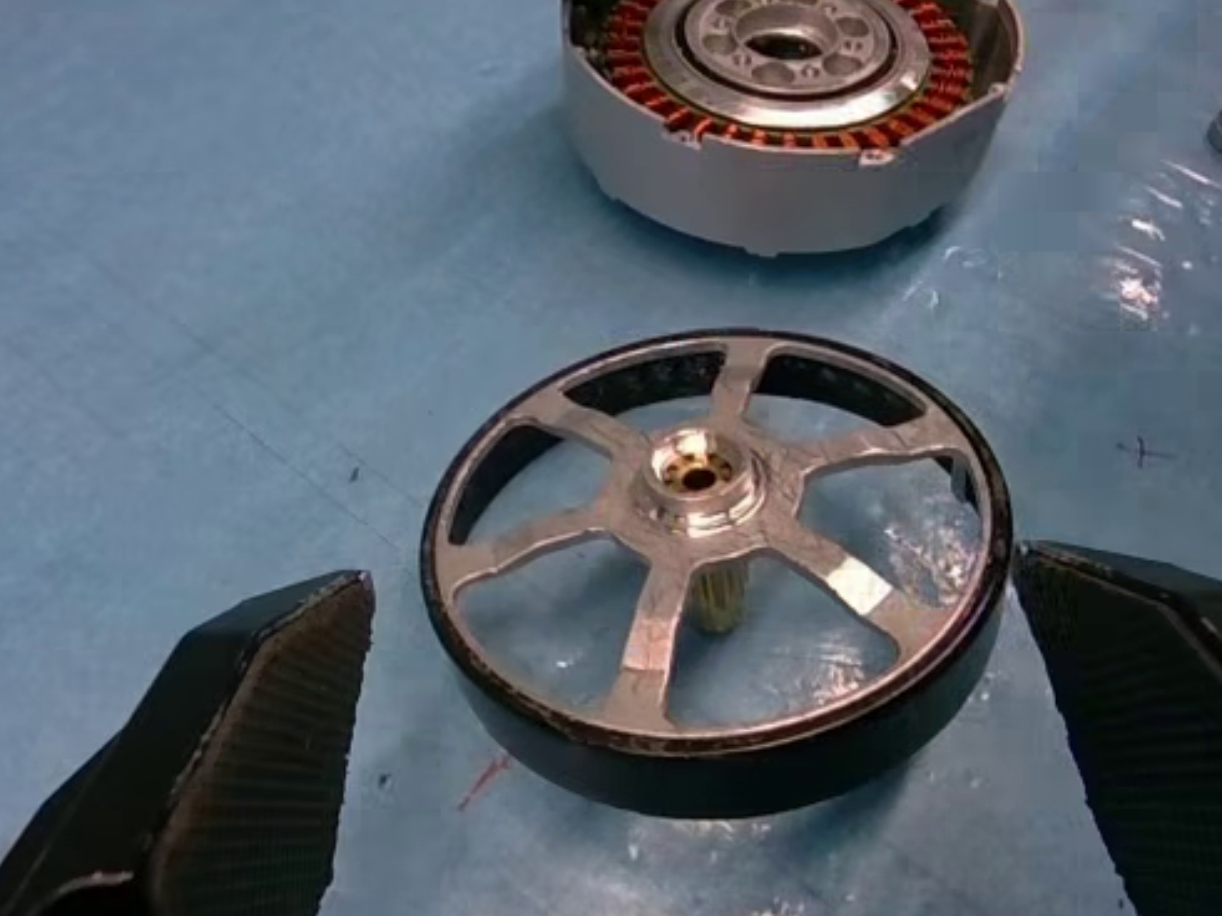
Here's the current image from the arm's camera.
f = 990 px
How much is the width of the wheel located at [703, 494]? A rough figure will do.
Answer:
Looks like 7 cm.
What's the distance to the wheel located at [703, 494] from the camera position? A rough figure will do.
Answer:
It's roughly 13 cm from the lens.
